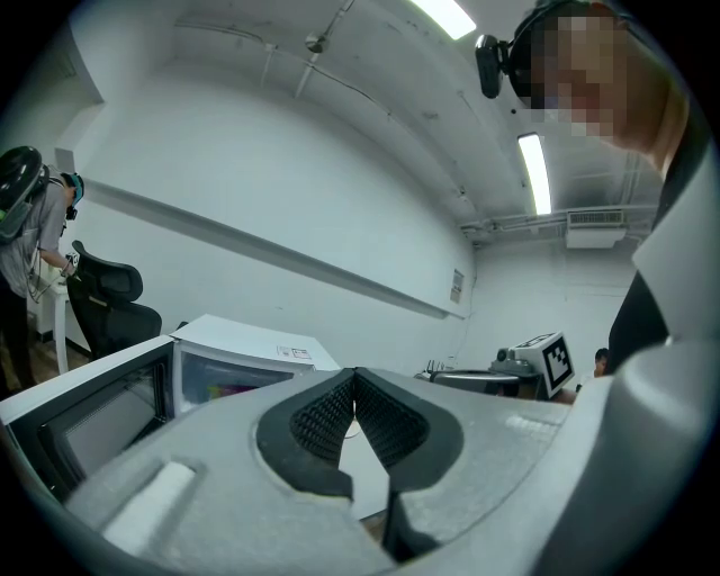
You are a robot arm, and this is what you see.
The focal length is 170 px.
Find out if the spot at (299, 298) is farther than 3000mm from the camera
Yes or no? No.
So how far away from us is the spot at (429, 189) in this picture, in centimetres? 224.1cm.
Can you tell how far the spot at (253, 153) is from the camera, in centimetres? 105.3cm.
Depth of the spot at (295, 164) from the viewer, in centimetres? 124.7cm.
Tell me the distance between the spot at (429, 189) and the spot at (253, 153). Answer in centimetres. 228.5cm.
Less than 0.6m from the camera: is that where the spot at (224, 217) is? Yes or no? No.
